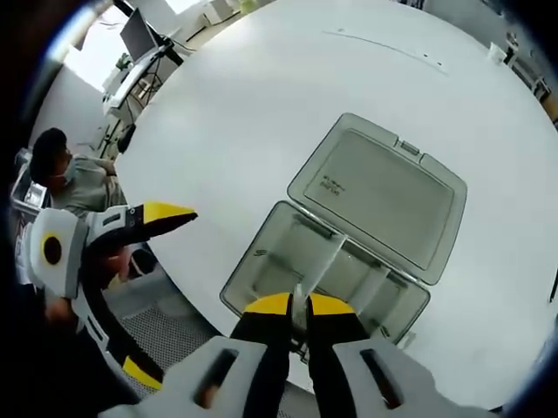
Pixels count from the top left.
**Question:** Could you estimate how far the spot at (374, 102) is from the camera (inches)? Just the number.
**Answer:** 8.1

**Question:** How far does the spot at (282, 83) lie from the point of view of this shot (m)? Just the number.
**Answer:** 0.247

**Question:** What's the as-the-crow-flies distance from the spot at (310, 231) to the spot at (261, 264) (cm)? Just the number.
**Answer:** 6.6

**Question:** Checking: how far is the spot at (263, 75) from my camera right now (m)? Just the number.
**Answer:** 0.262

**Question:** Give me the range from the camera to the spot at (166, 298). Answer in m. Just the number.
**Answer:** 0.209

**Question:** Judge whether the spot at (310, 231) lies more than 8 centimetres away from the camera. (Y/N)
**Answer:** Y

